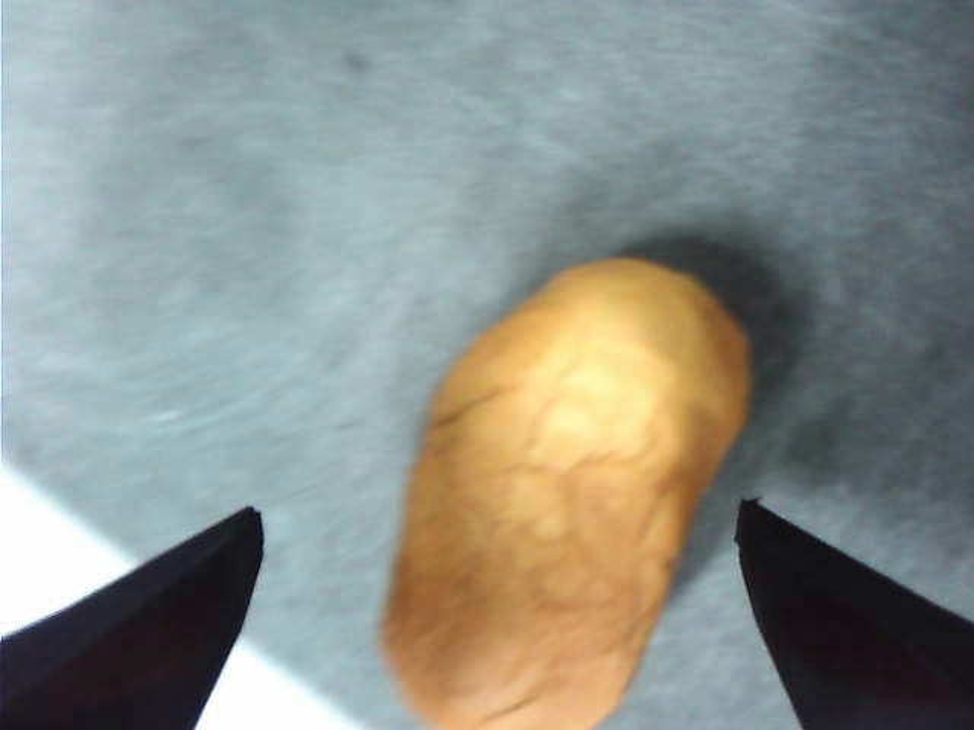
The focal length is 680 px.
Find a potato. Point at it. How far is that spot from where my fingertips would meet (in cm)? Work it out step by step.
Where the fingertips would meet: at (504, 527), depth ≈ 12.3 cm
Potato: at (586, 418), depth ≈ 10.0 cm
Ahead = object depth - fingertip depth = 10.0 - 12.3 = -2.3 cm
Right of the fingertips ≈ 1.2 cm
Down from the fingertips ≈ -2.1 cm
Straight-line distance = sqrt(ahead^2 + right^2 + down^2) = sqrt((-2.3)^2 + 1.2^2 + (-2.1)^2) = 3.3 cm
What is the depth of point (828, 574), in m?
0.094
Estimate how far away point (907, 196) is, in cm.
12.2
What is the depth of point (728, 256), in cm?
13.1
